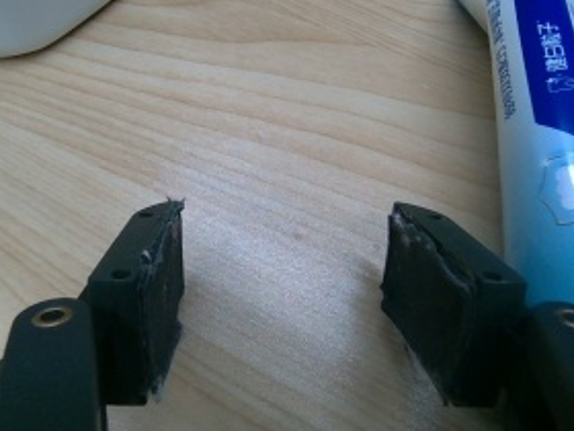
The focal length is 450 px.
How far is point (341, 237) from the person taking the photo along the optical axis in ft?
0.384

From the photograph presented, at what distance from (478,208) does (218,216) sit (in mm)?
70

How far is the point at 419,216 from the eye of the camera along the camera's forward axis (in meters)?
0.087

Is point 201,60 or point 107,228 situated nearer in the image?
point 107,228

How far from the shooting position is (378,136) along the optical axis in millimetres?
135

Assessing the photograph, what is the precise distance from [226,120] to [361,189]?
1.80 inches

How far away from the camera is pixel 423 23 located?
16.4 centimetres

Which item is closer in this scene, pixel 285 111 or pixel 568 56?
pixel 568 56

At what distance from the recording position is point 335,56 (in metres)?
0.152

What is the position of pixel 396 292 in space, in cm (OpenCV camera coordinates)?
(2.2, 1.6, 9.4)

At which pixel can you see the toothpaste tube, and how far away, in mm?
[568,150], 88 mm

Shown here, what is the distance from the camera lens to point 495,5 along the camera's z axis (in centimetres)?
12.2

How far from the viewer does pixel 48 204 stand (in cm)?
11.6

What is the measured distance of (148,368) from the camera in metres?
0.068

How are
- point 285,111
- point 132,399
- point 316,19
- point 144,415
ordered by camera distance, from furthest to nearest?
point 316,19 → point 285,111 → point 144,415 → point 132,399

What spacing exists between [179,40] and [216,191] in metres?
0.065

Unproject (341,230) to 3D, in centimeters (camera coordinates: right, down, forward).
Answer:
(1.4, 0.4, 11.8)
